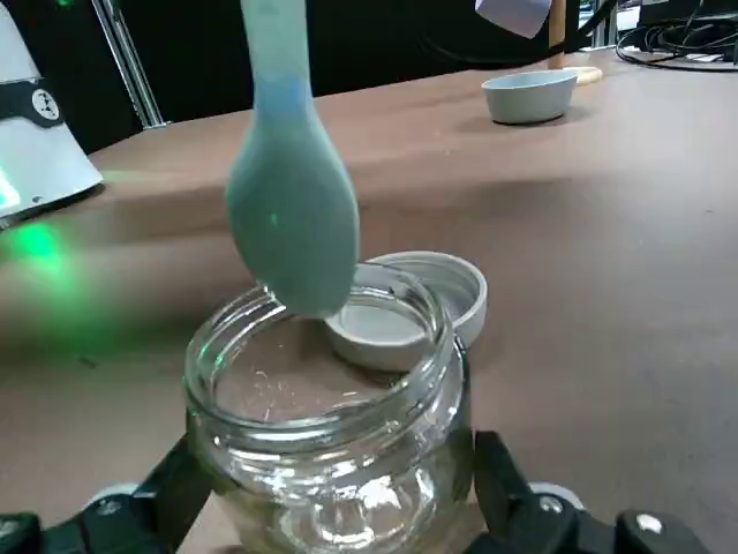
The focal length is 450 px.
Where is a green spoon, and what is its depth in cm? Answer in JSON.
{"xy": [291, 196], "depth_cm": 15.0}
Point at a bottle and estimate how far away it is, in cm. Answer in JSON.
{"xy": [326, 427], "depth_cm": 11.2}
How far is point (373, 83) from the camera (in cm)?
112.2
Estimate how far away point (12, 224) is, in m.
0.551
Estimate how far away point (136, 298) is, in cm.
31.9
